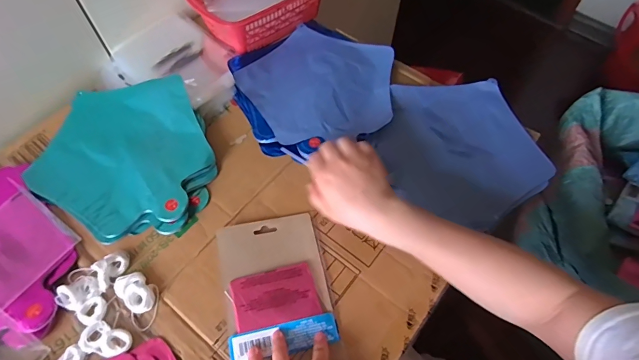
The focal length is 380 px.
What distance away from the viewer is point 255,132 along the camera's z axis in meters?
0.534

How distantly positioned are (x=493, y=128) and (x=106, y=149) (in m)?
0.542

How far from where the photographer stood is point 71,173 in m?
0.506

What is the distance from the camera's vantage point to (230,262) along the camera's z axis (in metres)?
0.442

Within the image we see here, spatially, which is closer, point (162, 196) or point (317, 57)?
point (162, 196)

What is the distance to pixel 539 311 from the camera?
359mm

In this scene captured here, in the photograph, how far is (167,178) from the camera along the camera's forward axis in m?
0.485

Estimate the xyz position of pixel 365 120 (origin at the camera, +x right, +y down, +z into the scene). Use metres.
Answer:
(0.064, -0.083, 0.533)

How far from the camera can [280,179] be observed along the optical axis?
0.506 m

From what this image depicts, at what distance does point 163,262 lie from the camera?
44.8cm

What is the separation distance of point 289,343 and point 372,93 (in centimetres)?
36.1

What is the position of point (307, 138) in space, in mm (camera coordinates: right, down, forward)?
(-16, -55, 512)

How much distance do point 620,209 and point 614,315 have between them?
0.383 m

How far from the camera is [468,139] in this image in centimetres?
54.1

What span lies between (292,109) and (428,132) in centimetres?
19.3

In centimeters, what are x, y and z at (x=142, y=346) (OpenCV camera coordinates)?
(-18.5, 17.4, 39.8)

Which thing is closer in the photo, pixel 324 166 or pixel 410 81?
pixel 324 166

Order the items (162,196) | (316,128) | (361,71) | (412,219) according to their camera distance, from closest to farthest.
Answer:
(412,219)
(162,196)
(316,128)
(361,71)

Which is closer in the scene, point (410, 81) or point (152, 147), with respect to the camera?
point (152, 147)

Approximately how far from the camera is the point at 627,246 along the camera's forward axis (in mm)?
590

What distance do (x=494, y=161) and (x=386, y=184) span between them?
0.678 ft

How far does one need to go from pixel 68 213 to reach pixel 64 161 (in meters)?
0.086

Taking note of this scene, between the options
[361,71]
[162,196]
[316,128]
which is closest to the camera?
[162,196]
